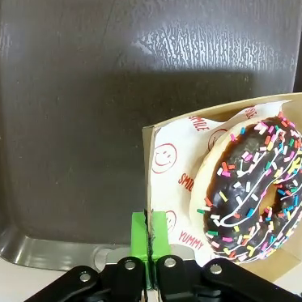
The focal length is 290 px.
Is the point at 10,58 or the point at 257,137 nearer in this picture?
the point at 257,137

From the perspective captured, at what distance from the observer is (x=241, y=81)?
22.3 centimetres

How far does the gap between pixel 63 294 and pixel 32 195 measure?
0.602ft

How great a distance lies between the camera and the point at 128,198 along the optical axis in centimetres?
25.8

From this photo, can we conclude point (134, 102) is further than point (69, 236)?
No

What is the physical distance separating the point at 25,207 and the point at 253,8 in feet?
0.866

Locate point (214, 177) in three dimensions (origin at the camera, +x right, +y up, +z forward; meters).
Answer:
(0.033, -0.014, 0.150)

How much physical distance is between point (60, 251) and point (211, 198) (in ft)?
0.602

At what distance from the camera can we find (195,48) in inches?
8.30

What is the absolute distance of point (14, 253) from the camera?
258 millimetres

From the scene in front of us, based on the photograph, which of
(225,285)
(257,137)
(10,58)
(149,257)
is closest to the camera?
(225,285)

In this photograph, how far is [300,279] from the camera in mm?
338

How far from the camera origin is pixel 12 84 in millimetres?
211

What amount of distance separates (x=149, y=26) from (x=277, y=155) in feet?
0.418

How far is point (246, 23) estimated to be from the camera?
20.5 cm

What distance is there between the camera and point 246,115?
0.159 meters

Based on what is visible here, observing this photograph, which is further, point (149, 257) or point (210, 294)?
point (149, 257)

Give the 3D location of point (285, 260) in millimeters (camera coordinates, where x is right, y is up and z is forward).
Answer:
(107, -89, 208)

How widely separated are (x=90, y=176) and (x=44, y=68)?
98mm

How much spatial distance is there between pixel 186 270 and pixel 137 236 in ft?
0.103

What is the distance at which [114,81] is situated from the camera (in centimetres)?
21.7

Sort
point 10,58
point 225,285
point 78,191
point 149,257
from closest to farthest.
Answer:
point 225,285 → point 149,257 → point 10,58 → point 78,191

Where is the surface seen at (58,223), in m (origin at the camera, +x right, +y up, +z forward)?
(-0.088, -0.070, 0.266)
